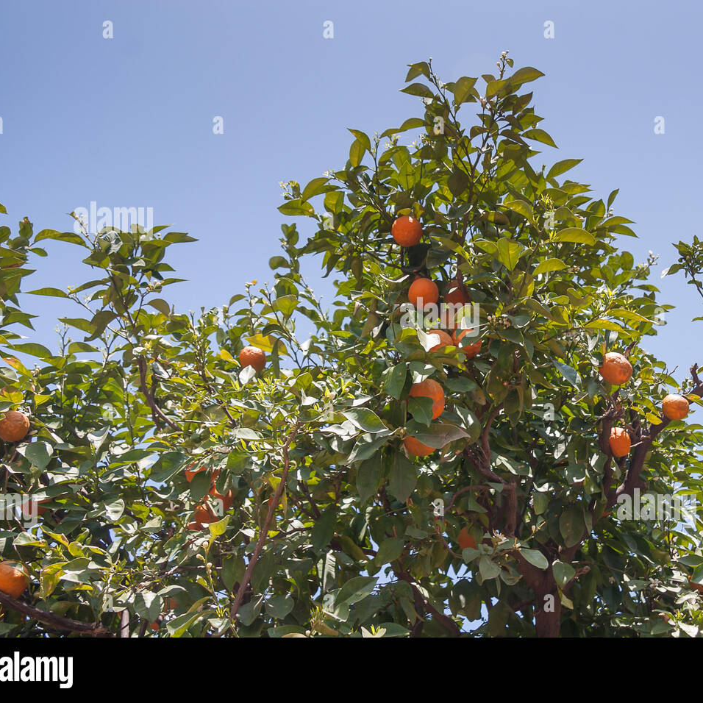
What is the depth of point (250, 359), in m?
3.033
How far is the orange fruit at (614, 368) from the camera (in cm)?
253.9
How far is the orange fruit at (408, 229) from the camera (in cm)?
274.4
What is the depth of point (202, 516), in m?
2.684
